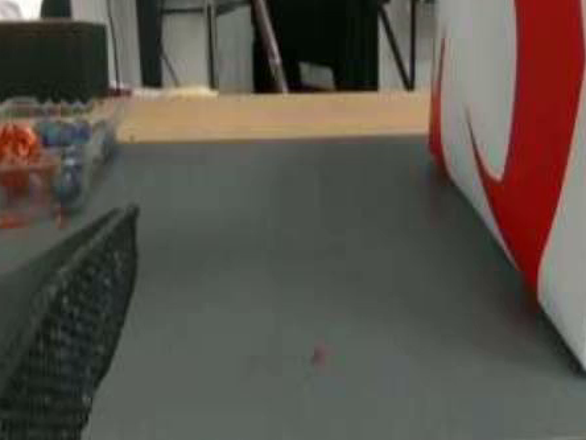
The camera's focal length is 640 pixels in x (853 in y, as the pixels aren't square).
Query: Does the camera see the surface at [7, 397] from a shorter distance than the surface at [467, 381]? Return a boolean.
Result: True
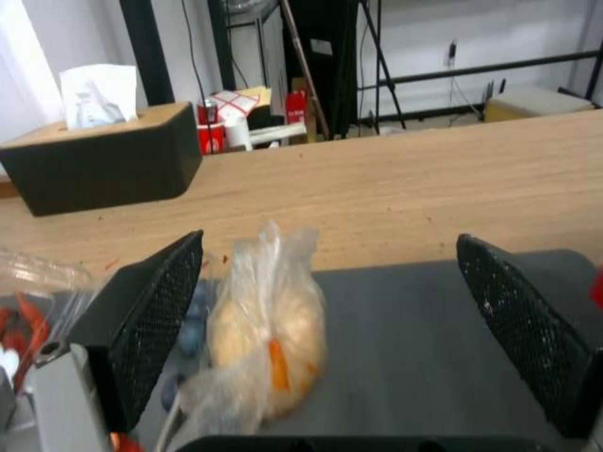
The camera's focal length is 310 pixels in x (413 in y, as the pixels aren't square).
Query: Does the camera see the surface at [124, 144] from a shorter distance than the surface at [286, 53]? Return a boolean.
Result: True
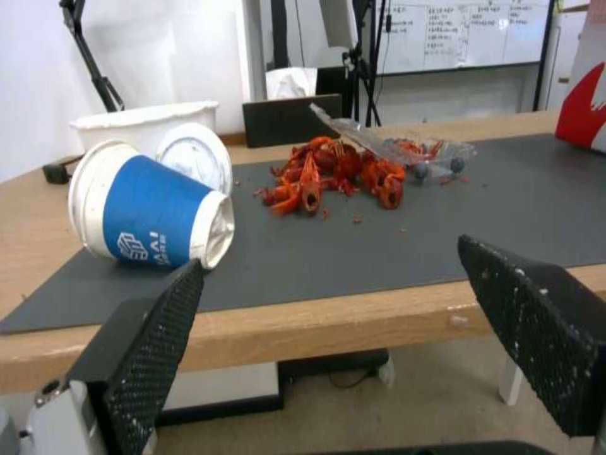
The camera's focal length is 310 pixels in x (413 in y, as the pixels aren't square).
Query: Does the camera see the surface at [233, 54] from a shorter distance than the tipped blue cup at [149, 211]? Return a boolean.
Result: False
